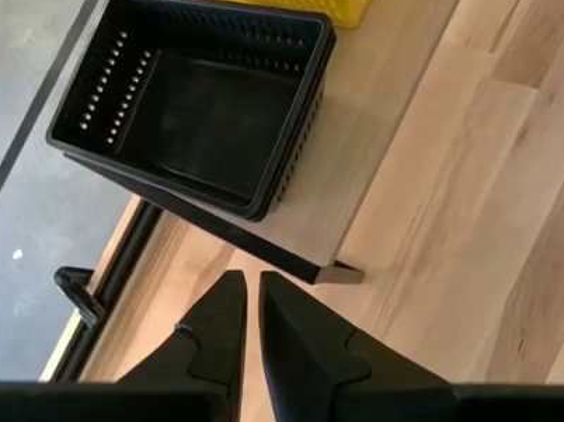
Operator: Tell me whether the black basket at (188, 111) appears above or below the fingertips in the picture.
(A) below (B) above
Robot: (B)
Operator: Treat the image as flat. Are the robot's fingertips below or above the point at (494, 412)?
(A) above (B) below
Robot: (A)
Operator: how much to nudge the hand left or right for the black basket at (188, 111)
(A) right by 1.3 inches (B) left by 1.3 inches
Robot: (B)
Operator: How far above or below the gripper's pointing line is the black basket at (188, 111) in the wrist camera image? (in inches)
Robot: Up by 0.5 inches
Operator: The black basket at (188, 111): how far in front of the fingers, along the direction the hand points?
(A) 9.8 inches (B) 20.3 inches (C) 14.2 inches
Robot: (A)
